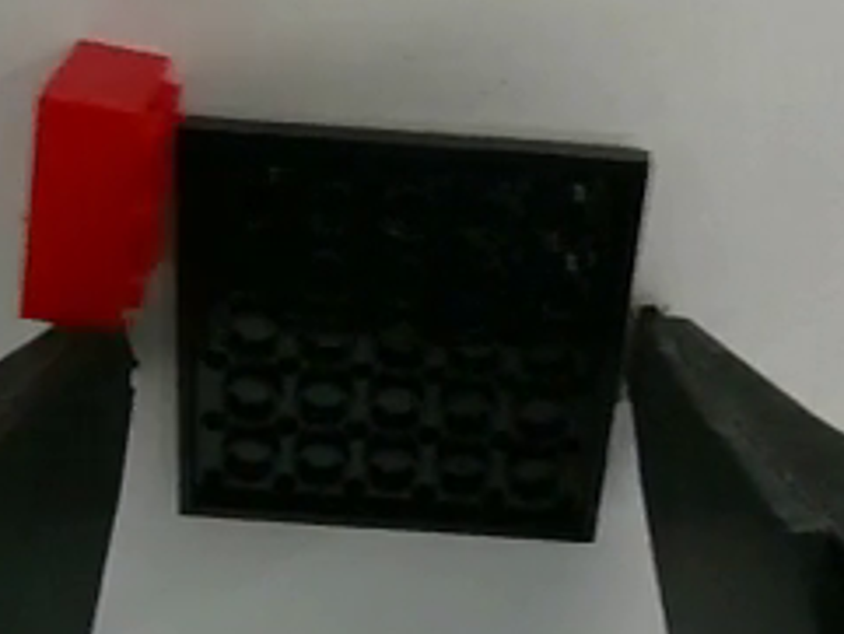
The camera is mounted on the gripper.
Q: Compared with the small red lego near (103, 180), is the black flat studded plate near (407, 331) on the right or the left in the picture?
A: right
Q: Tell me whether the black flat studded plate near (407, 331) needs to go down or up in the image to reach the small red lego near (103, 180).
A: up
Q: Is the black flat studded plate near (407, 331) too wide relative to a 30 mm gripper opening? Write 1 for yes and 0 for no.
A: 1
